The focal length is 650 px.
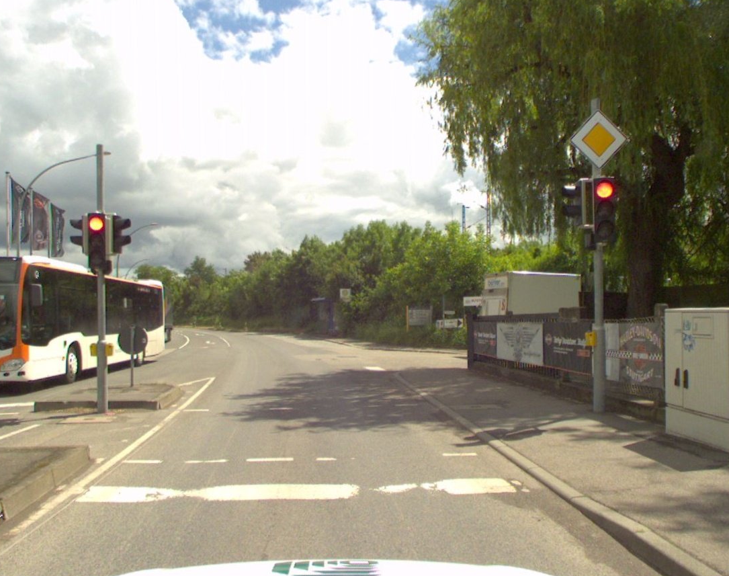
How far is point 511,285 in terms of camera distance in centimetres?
2685

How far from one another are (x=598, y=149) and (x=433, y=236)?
86.3 feet

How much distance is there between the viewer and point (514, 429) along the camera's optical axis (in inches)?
317

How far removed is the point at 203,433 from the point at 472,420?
11.8 ft

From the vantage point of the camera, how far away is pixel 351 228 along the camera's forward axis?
51.3 m

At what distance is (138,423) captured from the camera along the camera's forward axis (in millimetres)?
9129

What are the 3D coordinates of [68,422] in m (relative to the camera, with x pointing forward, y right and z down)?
(9.31, -4.43, 1.97)

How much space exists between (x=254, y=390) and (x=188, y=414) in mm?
3476

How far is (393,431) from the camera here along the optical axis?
840cm

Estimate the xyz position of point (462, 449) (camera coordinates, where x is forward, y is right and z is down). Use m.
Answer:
(7.33, 1.06, 1.79)

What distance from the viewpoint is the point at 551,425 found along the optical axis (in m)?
8.28

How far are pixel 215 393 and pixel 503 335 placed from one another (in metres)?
6.46

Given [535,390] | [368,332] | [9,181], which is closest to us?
[535,390]

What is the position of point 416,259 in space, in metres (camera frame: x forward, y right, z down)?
(36.51, 2.74, -1.54)

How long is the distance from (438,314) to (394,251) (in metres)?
7.04

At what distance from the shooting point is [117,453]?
23.2 ft

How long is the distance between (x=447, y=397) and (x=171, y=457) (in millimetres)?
5666

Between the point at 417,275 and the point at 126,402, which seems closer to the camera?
the point at 126,402

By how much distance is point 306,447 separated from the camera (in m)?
7.50

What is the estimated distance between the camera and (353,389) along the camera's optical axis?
521 inches

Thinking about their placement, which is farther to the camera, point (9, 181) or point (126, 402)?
point (9, 181)

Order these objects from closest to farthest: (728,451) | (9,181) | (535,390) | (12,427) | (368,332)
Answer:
(728,451) → (12,427) → (535,390) → (9,181) → (368,332)

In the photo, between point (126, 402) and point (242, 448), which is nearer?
point (242, 448)
